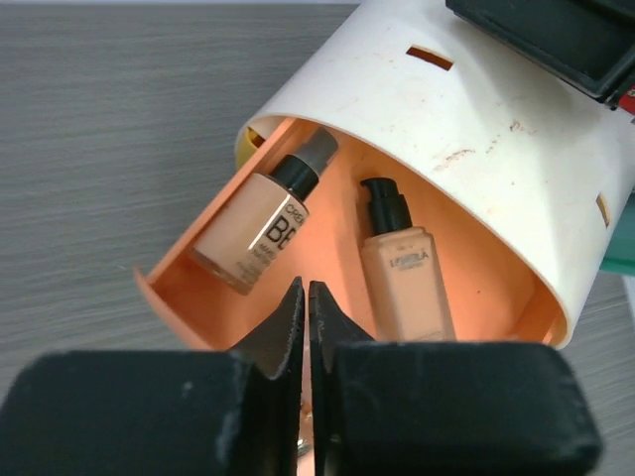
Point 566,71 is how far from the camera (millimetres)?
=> 141 millimeters
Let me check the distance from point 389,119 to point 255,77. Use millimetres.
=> 285 millimeters
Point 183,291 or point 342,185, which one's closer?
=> point 183,291
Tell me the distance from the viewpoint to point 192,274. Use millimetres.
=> 193 millimeters
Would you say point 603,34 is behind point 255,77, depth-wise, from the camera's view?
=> no
